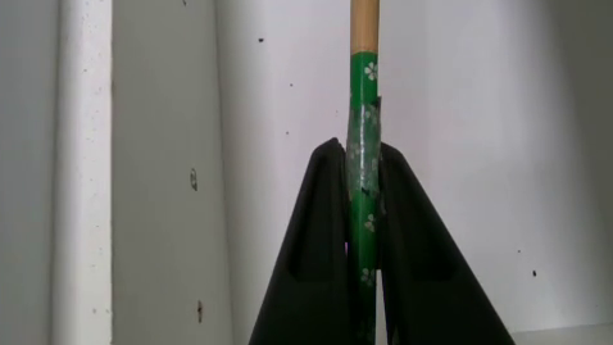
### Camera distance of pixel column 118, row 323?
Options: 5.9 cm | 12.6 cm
12.6 cm

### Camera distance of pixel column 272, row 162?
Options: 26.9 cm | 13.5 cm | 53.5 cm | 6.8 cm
26.9 cm

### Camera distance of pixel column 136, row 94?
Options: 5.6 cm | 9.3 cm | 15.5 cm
15.5 cm

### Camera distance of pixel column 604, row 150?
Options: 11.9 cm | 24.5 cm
24.5 cm

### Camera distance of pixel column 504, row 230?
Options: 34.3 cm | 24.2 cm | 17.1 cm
24.2 cm

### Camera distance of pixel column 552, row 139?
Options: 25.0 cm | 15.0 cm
25.0 cm

